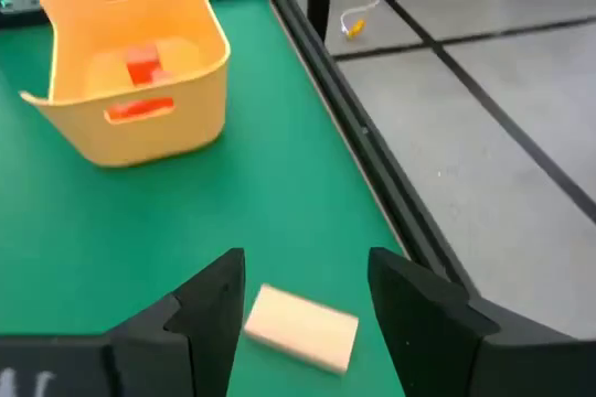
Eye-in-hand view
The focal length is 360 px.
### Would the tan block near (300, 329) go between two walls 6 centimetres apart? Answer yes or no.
Yes

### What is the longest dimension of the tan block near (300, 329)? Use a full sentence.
Based on the photo, the length of the tan block near (300, 329) is estimated at 6.1 centimetres.

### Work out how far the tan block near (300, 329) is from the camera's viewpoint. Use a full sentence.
The camera depth at the tan block near (300, 329) is 20.4 centimetres.

